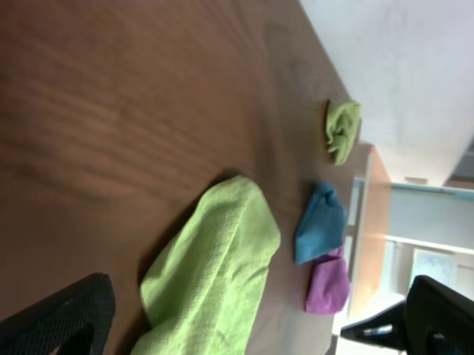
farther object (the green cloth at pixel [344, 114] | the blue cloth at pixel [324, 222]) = green cloth
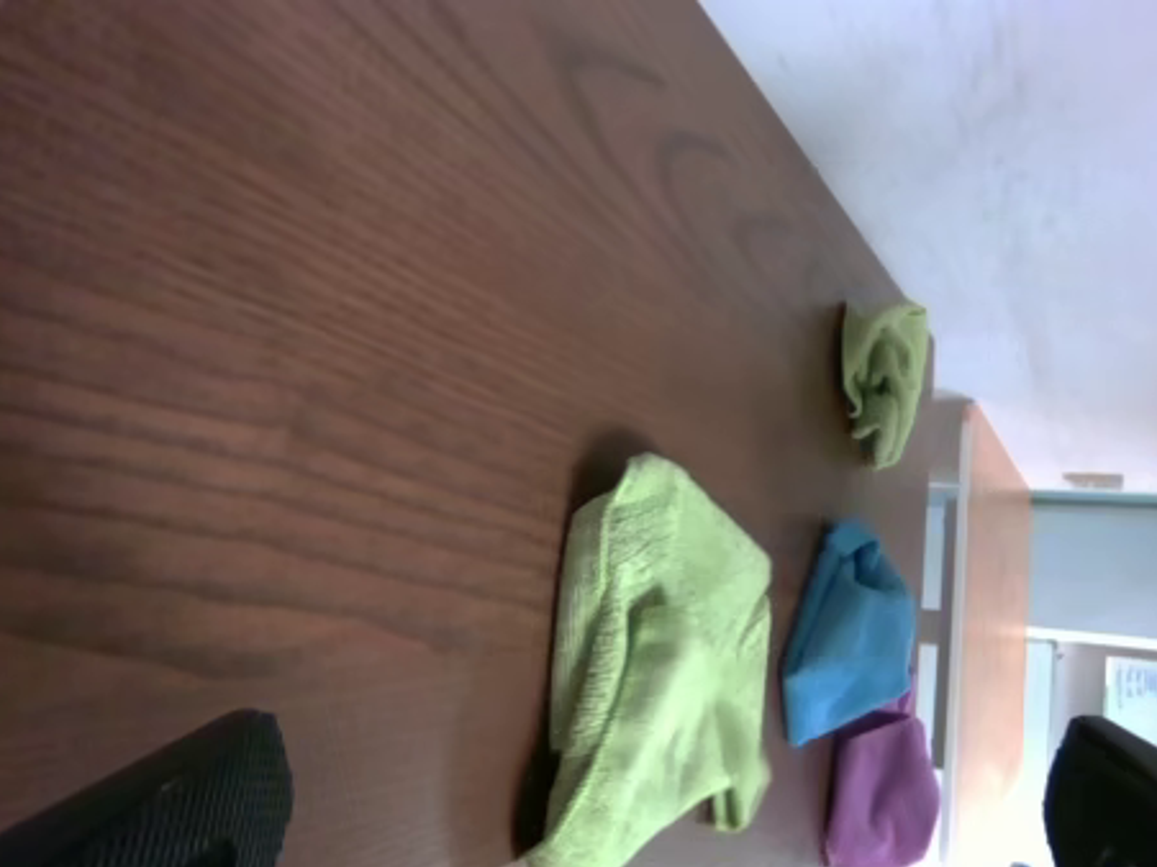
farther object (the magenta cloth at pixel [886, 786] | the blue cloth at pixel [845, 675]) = magenta cloth
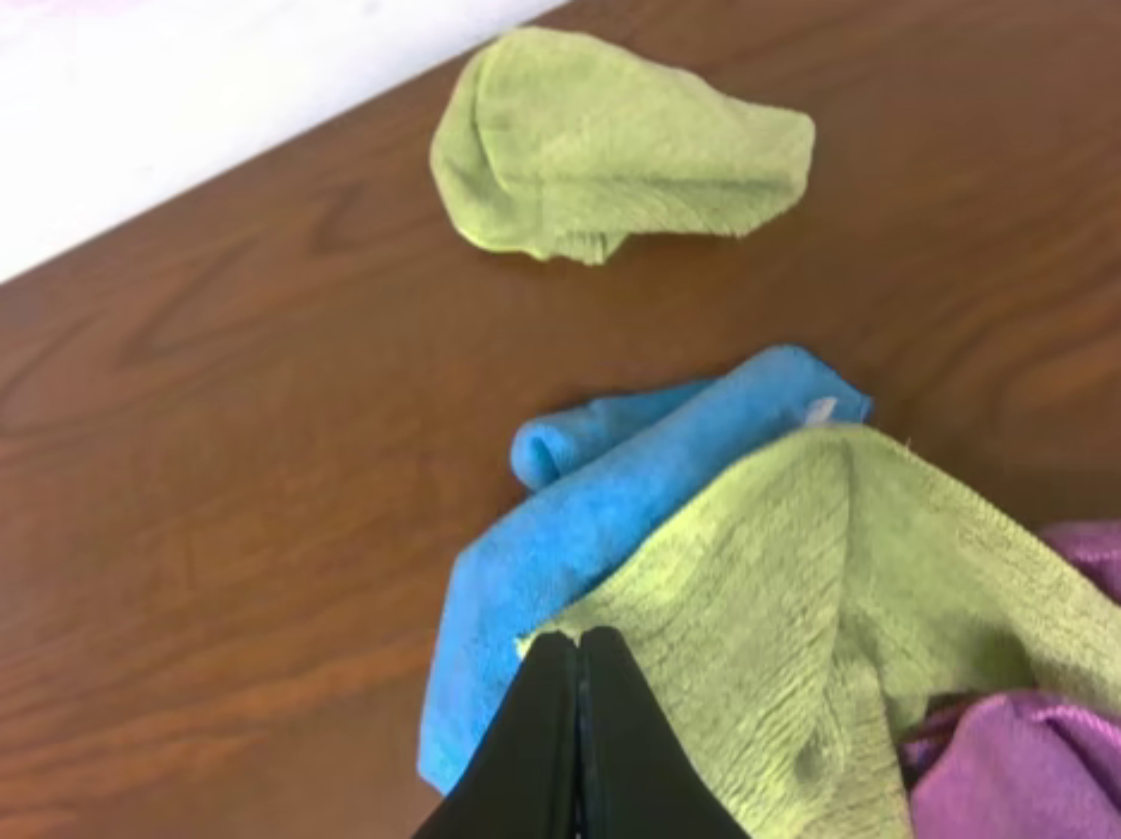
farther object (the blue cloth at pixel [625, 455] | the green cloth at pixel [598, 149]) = green cloth
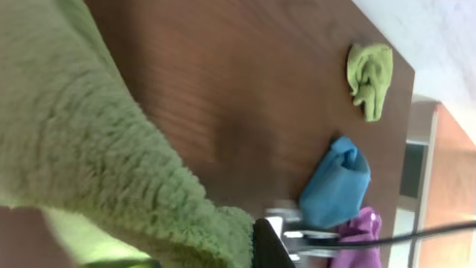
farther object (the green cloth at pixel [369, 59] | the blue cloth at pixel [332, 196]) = green cloth
